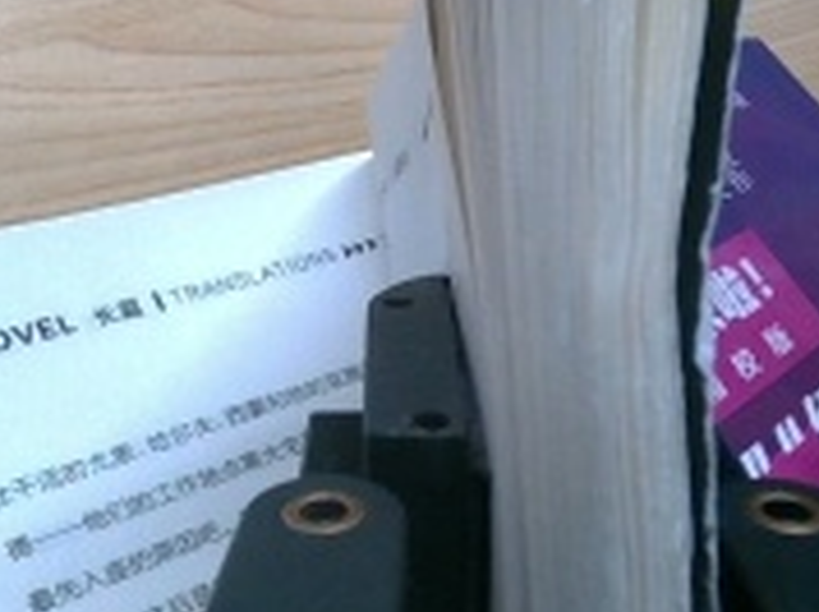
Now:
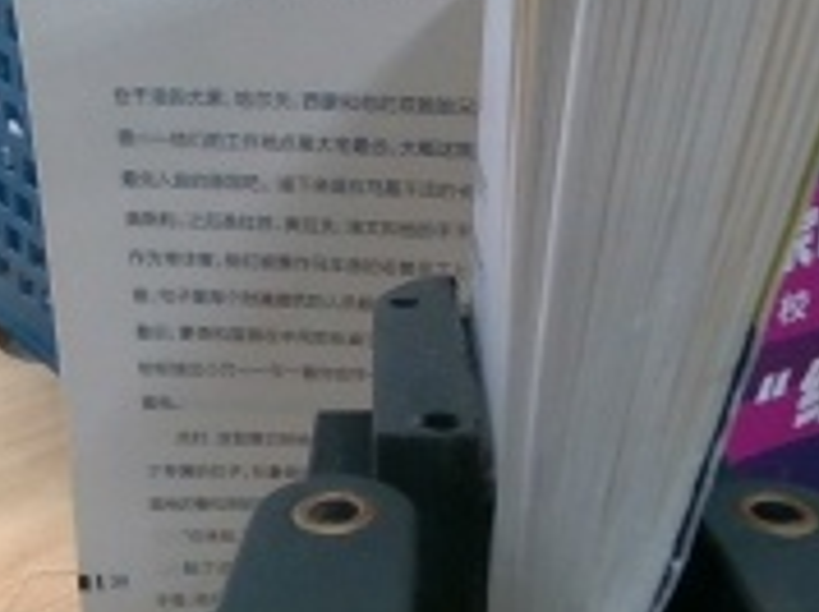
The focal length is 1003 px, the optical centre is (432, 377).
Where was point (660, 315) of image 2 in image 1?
moved
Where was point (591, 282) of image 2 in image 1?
moved
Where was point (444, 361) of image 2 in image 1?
on the gripper
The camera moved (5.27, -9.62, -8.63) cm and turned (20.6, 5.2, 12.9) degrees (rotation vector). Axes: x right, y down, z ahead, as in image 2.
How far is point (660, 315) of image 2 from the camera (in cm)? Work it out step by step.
Match in image 1: it moved, so can't triangulate
Depth: about 6.4 cm
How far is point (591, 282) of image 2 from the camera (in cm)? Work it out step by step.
Match in image 1: it moved, so can't triangulate
Depth: about 6.3 cm
